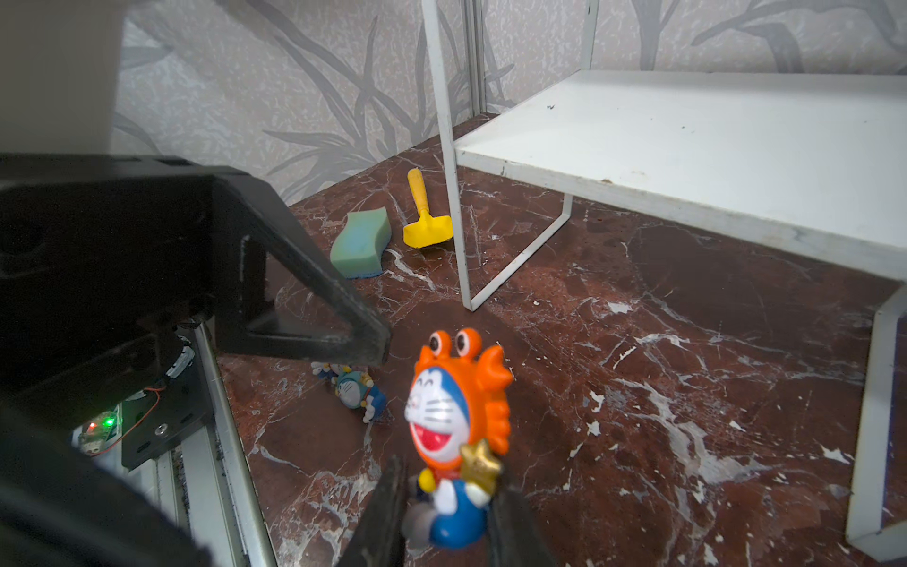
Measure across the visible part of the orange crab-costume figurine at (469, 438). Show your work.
Real size ≈ 2.5 cm
Edges: (412, 436), (508, 440)
Size in pixels = √((508 - 412)² + (440 - 436)²) = 96 px
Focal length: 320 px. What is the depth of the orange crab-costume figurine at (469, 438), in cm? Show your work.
Depth = focal length × real size / size in pixels = 320 × 2.5 / 96 = 8.3 cm
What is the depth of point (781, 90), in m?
0.212
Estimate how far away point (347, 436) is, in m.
0.267
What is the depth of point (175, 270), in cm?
10.9
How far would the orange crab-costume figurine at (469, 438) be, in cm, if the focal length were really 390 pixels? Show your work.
Depth = focal length × real size / size in pixels = 390 × 2.5 / 96 = 10.2 cm
